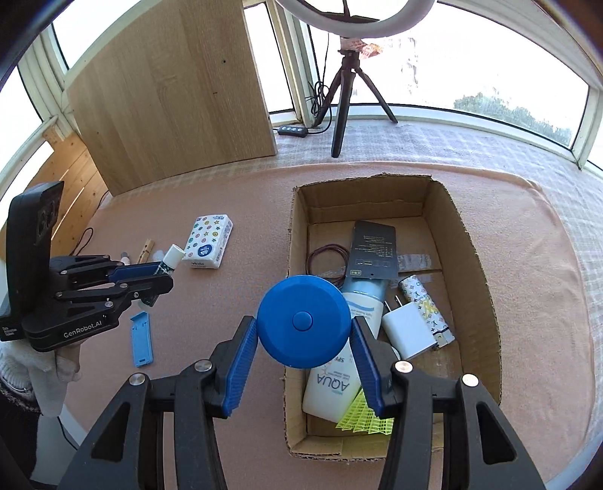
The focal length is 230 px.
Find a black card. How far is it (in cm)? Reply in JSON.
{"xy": [373, 259], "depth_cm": 22.8}
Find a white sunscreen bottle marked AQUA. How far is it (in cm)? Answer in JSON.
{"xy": [334, 383], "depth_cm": 16.8}
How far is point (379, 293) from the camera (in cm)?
20.6
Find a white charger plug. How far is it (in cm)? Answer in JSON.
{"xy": [405, 325], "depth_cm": 18.6}
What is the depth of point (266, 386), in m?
0.21
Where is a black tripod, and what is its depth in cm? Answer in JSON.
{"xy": [350, 63], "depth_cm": 27.5}
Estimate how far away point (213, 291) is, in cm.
27.7
